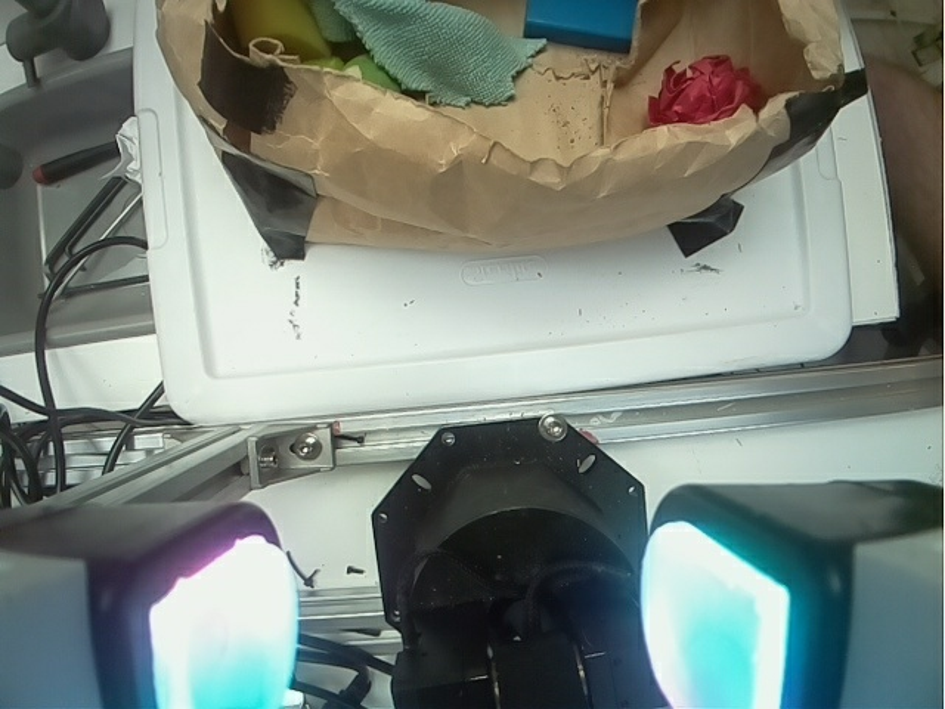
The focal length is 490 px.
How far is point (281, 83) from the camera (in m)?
0.153
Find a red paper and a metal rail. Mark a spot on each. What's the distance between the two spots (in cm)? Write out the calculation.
Red paper: pixel (708, 92), depth ≈ 23.8 cm
Metal rail: pixel (591, 415), depth ≈ 30.3 cm
Difference in the image plane ≈ 17.8 cm
Depth difference = 30.3 − 23.8 = 6.5 cm
Total distance = √(difference in the image plane² + depth difference²) = √(17.8² + 6.5²) = 18.9 cm
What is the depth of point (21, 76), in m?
0.339
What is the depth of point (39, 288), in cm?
40.7
